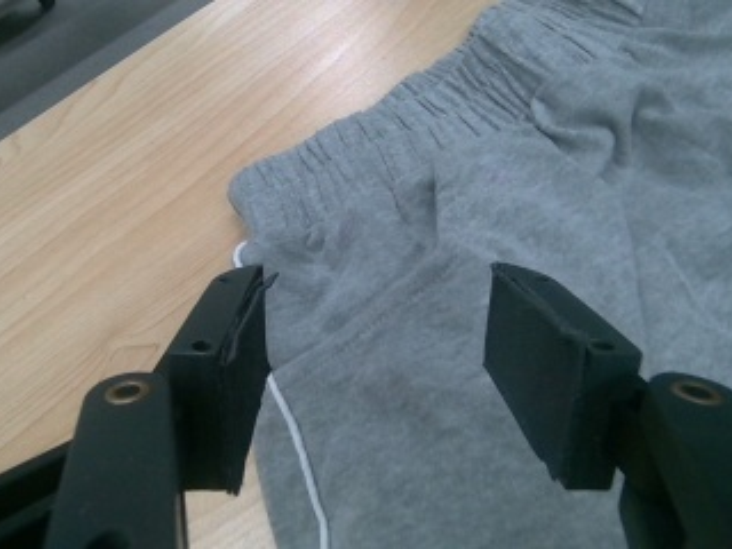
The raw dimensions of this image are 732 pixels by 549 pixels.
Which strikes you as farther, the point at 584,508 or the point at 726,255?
the point at 726,255

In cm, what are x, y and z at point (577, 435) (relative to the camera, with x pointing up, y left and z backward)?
(-2.3, -3.0, -7.4)

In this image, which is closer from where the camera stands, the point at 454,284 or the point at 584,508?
the point at 584,508

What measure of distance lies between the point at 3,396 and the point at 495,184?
216 mm

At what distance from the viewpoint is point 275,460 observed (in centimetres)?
15.8

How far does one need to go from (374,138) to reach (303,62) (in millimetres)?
89

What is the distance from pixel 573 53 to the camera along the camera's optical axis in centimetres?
22.4

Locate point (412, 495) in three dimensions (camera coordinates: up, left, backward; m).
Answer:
(-0.062, -0.013, -0.141)

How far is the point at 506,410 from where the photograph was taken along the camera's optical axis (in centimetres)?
14.4

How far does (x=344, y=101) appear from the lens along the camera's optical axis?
0.252 meters

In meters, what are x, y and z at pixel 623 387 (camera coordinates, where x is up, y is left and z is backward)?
(-0.016, -0.036, -0.072)

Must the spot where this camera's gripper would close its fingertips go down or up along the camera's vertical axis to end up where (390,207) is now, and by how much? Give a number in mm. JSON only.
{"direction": "up", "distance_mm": 34}

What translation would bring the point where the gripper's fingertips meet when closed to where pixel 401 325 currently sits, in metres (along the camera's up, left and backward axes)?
(-0.009, -0.011, -0.048)

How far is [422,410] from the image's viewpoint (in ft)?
0.488

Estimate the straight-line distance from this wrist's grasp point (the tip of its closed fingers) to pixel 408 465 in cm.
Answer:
5.7

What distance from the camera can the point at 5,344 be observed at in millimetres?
207

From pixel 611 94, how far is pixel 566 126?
0.021m

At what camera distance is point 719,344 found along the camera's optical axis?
172 mm

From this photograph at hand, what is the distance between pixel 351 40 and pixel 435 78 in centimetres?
6.6

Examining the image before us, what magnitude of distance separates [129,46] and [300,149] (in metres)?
1.389

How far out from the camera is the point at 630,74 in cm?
21.3

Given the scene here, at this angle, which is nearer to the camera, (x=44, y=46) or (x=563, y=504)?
(x=563, y=504)

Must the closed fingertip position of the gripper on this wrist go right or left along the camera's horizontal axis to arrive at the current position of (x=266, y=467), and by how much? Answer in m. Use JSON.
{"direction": "left", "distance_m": 0.033}

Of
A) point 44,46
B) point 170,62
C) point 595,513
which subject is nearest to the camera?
point 595,513

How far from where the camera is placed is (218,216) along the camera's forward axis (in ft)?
0.742

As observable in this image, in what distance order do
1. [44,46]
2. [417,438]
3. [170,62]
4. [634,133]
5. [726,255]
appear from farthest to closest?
[44,46] > [170,62] > [634,133] > [726,255] > [417,438]

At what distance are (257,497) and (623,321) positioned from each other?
132mm
